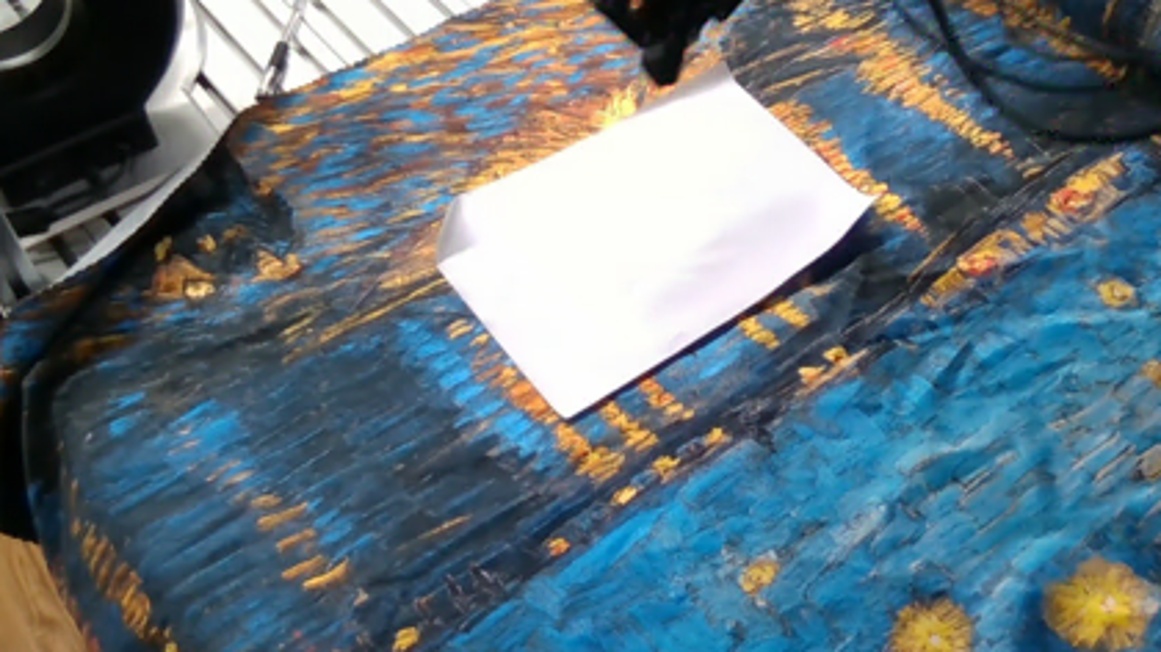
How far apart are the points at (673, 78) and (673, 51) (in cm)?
2.4
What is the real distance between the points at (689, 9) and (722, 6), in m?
0.022
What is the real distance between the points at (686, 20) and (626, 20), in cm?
4.5
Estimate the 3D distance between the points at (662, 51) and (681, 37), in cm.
1.3
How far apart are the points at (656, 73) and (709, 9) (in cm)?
4.9
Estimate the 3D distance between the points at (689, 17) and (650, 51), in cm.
3.0
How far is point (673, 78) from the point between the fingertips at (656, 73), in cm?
1.3
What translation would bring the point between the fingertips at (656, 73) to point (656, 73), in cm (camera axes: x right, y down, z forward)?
0.0, 0.3, -1.3
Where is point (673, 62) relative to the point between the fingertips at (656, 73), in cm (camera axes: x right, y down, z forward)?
1.0, -0.3, -1.9
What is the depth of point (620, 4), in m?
0.664
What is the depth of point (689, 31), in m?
0.716
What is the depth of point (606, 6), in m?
0.660
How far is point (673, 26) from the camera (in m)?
0.704
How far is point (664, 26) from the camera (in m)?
0.700
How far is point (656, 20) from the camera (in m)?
0.703
